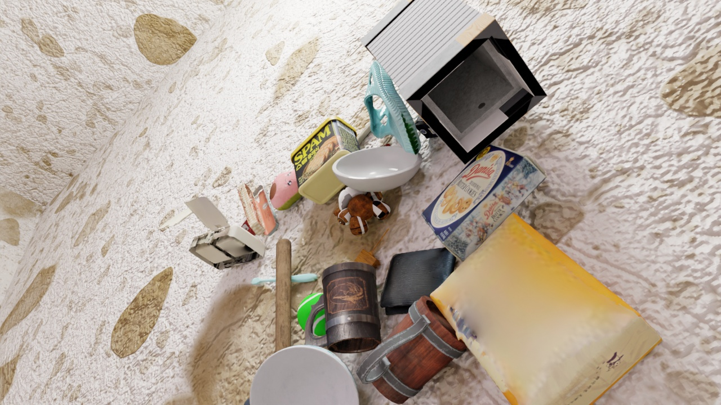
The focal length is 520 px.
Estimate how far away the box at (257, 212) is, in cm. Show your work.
Edges: (246, 183), (265, 235)
Real span ≈ 12.2 cm
Span in the image = √((265 - 246)² + (235 - 183)²) = 55 px
Depth = focal length × real span / span in the image = 520 × 12.2 / 55 = 115.3 cm
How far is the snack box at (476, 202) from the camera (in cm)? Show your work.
Edges: (528, 157), (442, 243)
Real span ≈ 16.0 cm
Span in the image = √((528 - 442)² + (243 - 157)²) = 122 px
Depth = focal length × real span / span in the image = 520 × 16.0 / 122 = 68.2 cm
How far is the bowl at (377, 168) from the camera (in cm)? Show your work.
Edges: (334, 173), (421, 160)
Real span ≈ 14.7 cm
Span in the image = √((421 - 334)² + (173 - 160)²) = 88 px
Depth = focal length × real span / span in the image = 520 × 14.7 / 88 = 86.9 cm
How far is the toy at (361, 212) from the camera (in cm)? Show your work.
Edges: (339, 222), (380, 192)
Real span ≈ 8.8 cm
Span in the image = √((380 - 339)² + (222 - 192)²) = 51 px
Depth = focal length × real span / span in the image = 520 × 8.8 / 51 = 89.7 cm
